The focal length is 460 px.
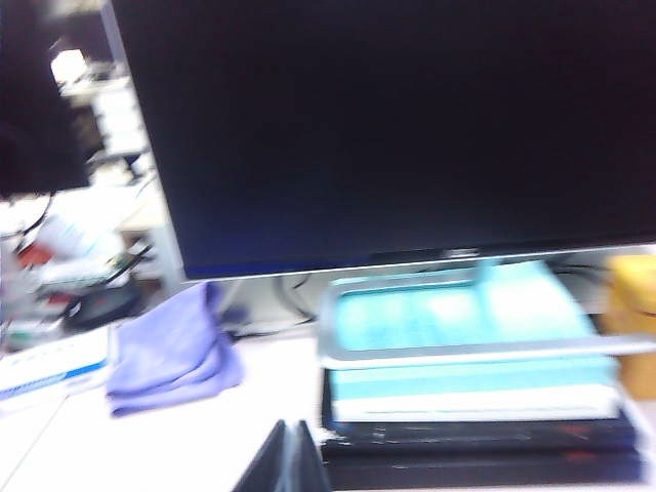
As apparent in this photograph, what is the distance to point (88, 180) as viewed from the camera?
2.331 feet

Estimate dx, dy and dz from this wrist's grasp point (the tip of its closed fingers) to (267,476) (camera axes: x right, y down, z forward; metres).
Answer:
(-0.002, 0.002, -0.017)

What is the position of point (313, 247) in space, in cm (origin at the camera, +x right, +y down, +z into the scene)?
(-1.9, 0.3, 43.5)

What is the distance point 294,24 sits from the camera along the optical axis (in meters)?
0.352

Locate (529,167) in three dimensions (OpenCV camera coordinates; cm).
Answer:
(16.6, -6.5, 39.8)

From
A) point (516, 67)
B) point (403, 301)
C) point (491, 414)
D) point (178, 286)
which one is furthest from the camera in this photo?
point (178, 286)

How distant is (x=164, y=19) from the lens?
1.155 ft

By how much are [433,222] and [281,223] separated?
0.452 ft

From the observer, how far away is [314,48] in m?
0.359

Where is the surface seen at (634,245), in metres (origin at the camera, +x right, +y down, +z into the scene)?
(0.279, 0.001, 0.434)

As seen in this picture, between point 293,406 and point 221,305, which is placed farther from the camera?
point 221,305

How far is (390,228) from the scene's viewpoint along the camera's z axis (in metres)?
0.425

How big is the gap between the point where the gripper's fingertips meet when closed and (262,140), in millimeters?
324

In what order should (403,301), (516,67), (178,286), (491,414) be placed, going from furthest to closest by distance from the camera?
(178,286) > (403,301) > (491,414) > (516,67)

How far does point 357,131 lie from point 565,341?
27.3 cm

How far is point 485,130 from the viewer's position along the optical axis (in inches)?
15.15

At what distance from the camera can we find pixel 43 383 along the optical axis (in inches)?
22.85

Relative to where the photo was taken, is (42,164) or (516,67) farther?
(42,164)

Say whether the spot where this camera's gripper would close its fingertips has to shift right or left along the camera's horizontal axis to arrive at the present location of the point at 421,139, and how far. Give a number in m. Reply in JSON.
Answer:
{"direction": "right", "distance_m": 0.082}

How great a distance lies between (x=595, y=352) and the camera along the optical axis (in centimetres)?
42.6

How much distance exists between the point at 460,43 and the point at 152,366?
19.87 inches

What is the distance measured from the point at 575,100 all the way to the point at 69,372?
63.5 centimetres

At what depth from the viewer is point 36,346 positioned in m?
0.677

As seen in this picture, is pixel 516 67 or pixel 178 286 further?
pixel 178 286

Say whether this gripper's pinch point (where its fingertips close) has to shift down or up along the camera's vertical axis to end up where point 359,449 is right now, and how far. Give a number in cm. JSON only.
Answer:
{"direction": "down", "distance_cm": 15.0}

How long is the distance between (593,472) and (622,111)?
30.9cm

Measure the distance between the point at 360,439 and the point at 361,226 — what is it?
0.196 meters
